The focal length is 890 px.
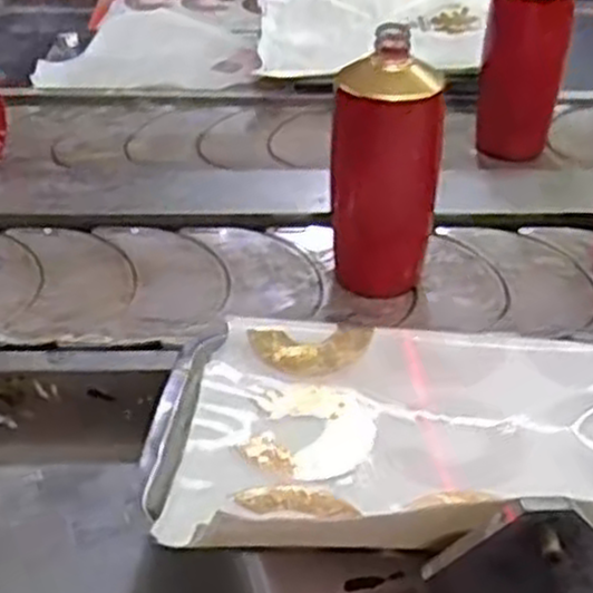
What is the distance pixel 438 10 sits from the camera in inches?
48.04

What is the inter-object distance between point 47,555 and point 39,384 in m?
0.136

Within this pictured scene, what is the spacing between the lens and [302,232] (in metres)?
0.785

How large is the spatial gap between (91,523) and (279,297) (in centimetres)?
25.3

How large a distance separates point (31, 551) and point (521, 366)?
0.324m

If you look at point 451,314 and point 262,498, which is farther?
point 451,314

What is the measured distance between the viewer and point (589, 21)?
1414 mm

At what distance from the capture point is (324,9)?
3.878 feet

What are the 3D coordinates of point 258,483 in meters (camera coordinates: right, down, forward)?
(-0.021, 0.104, 0.490)

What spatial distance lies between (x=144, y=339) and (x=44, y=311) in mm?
89

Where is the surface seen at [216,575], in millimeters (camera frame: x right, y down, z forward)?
(-47, 164, 513)

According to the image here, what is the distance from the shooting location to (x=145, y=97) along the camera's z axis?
1.048 meters

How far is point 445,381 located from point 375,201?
0.549 ft

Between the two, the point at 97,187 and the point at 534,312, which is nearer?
the point at 534,312

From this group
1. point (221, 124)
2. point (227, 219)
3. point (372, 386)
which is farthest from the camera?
point (221, 124)

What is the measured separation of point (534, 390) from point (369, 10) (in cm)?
77.6

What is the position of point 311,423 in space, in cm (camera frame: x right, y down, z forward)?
(1.0, 8.0, 55.5)

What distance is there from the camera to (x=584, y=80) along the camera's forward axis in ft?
4.645

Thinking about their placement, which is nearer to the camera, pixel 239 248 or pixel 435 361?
pixel 435 361

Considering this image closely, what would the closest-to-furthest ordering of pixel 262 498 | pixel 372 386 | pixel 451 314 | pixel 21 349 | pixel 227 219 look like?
pixel 262 498
pixel 372 386
pixel 21 349
pixel 451 314
pixel 227 219

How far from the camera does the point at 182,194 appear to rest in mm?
830

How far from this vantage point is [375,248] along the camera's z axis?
0.692 m

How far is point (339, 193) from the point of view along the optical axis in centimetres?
68.6
